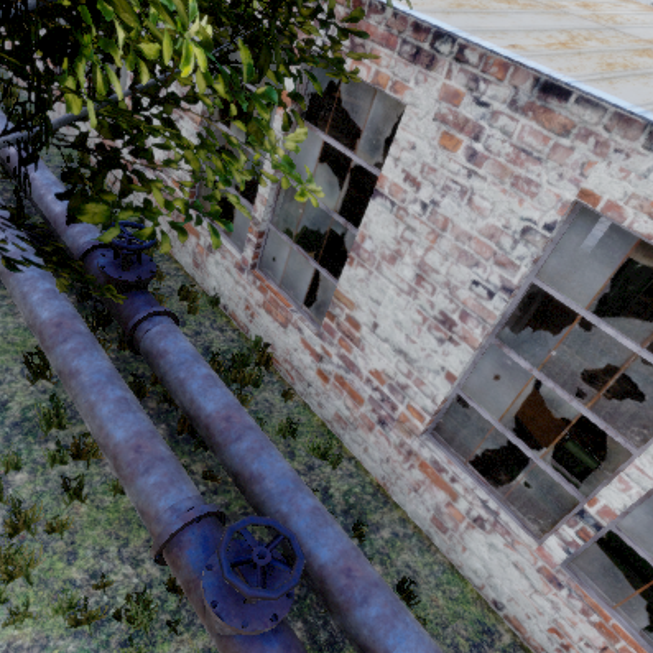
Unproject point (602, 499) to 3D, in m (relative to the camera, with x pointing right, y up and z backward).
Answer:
(2.57, -1.64, -5.05)

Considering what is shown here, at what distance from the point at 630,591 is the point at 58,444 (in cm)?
680

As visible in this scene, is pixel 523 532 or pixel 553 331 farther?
pixel 553 331

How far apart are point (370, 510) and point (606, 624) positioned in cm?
273

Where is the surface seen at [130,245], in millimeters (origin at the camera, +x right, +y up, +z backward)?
(-2401, 958, -6313)

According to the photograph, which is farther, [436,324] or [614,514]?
[436,324]

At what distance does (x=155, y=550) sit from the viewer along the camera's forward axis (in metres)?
4.34

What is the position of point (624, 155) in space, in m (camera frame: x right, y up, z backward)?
(2.30, 1.31, -4.45)

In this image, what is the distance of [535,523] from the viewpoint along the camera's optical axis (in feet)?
24.2

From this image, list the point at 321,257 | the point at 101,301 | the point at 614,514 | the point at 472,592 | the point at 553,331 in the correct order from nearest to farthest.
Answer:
the point at 614,514, the point at 472,592, the point at 101,301, the point at 321,257, the point at 553,331

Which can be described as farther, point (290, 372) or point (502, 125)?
point (290, 372)

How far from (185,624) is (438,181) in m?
5.16

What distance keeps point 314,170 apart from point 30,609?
13.3 metres

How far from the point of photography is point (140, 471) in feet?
15.5

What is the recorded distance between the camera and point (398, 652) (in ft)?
13.7

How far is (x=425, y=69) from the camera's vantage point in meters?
5.53

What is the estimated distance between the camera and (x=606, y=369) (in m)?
11.5

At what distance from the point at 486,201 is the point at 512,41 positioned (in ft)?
4.57

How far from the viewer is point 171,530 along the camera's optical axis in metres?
4.32

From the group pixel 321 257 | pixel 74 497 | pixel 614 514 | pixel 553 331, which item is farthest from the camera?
pixel 553 331

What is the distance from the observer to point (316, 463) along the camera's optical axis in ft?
23.3

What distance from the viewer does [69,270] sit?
310 cm

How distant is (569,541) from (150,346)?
505 centimetres
